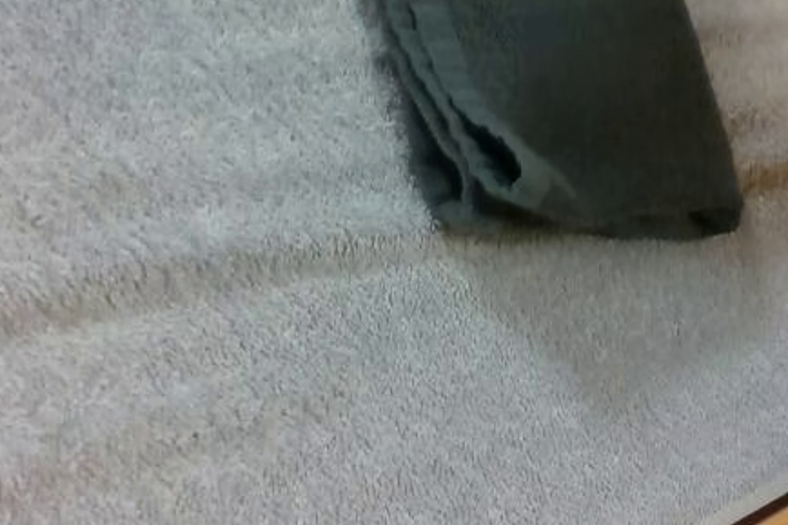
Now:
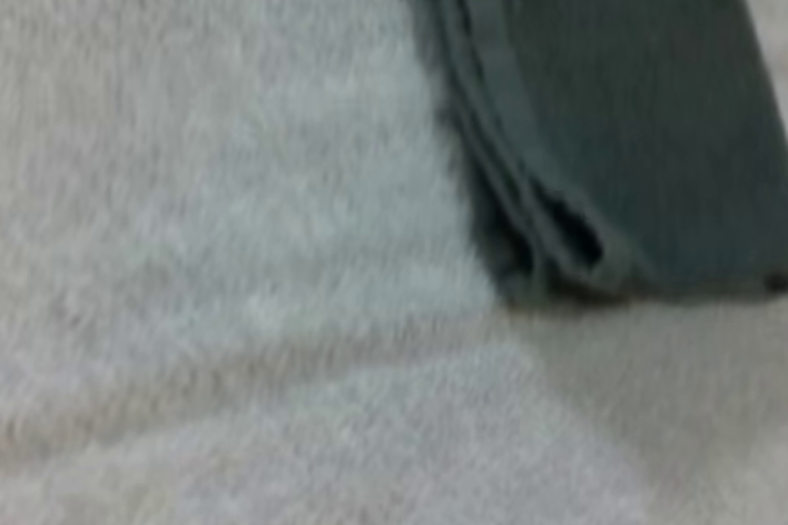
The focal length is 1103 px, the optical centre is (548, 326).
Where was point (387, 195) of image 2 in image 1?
[328, 128]
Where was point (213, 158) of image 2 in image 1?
[165, 89]
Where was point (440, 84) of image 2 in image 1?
[379, 35]
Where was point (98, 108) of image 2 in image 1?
[61, 42]
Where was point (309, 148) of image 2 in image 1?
[254, 84]
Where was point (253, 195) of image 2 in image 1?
[202, 122]
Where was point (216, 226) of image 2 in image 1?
[168, 147]
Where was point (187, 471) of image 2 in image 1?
[139, 355]
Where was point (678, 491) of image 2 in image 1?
[611, 404]
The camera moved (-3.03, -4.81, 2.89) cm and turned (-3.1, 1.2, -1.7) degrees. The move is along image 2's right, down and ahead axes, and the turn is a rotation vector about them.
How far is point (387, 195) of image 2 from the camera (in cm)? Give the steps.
Same point in image 1: (328, 128)
Lens distortion: small
Corrected for the turn = (328, 128) rotated by (3.1, -1.2, 1.7) degrees = (308, 58)
Shift in y = 58 - 195 = -137 px
Pixels from centre = 58 - 326 = -268 px
Depth = (focal length · move down - pixels from centre · move ahead) / shift = (1103 · (-4.81) - (-268) · 2.89) / (-137) = (-5305.43 - (-774.52)) / (-137) = -4530.91 / (-137) = 33.1 cm
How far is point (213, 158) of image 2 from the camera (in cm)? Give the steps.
Same point in image 1: (165, 89)
Lens distortion: small
Corrected for the turn = (165, 89) rotated by (3.1, -1.2, 1.7) degrees = (142, 12)
Shift in y = 12 - 158 = -146 px
Pixels from centre = 12 - 326 = -314 px
Depth = (focal length · move down - pixels from centre · move ahead) / shift = (1103 · (-4.81) - (-314) · 2.89) / (-146) = (-5305.43 - (-907.46)) / (-146) = -4397.97 / (-146) = 30.1 cm
